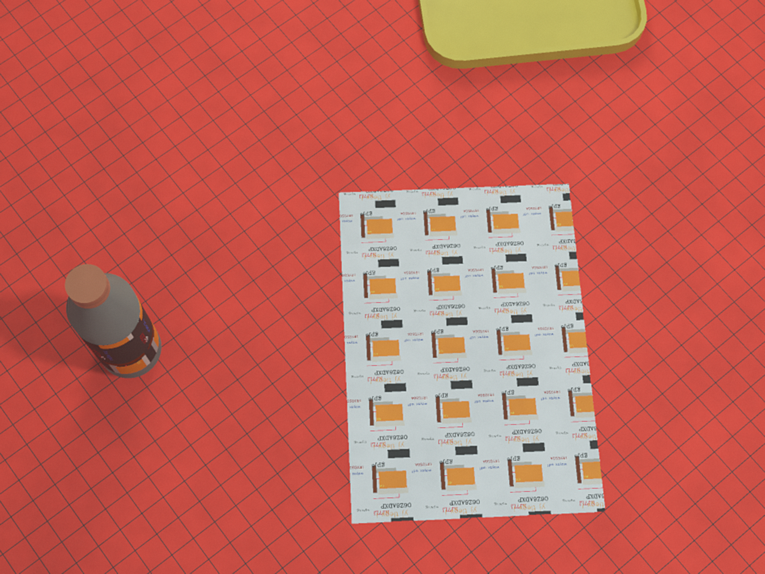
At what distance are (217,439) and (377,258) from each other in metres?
0.211

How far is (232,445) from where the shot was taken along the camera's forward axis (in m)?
0.964

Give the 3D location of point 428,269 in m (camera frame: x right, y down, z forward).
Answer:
(0.041, -0.016, 1.018)

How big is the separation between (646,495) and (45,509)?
498 millimetres

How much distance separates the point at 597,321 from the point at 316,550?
0.312 meters

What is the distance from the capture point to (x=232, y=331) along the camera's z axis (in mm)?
997

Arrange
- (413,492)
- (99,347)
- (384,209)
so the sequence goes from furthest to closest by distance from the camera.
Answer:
(384,209) > (413,492) > (99,347)

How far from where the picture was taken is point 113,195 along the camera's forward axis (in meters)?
1.037

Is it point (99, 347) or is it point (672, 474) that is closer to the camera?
point (99, 347)

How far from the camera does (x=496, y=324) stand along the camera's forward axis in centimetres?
100.2

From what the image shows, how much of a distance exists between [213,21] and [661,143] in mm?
440

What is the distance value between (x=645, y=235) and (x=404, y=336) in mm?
238

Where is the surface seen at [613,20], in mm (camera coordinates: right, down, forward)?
(223, -256, 1102)

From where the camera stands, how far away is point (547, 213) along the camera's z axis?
1.037 meters

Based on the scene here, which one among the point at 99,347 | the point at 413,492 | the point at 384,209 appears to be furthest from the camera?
the point at 384,209

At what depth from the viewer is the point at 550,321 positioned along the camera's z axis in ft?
3.292

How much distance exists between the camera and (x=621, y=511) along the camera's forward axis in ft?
3.117

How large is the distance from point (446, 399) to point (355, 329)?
3.95 inches

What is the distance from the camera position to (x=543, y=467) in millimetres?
961

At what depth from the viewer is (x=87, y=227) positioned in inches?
40.41

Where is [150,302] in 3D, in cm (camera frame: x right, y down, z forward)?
(-20.4, 1.4, 100.4)

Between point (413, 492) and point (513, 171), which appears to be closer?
point (413, 492)
